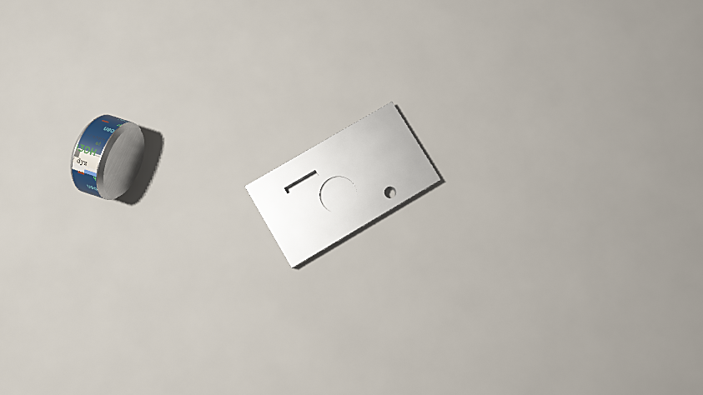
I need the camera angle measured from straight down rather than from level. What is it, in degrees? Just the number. 7
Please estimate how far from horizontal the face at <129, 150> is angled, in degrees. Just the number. 90
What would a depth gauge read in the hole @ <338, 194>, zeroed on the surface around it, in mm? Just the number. 3
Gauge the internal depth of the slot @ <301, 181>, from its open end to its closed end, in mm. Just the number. 11
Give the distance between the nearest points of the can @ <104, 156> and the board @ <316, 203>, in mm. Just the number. 120
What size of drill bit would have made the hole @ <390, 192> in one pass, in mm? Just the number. 13
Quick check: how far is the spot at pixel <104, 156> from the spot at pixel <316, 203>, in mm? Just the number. 215
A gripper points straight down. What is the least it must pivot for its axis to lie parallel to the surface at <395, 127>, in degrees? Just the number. 90
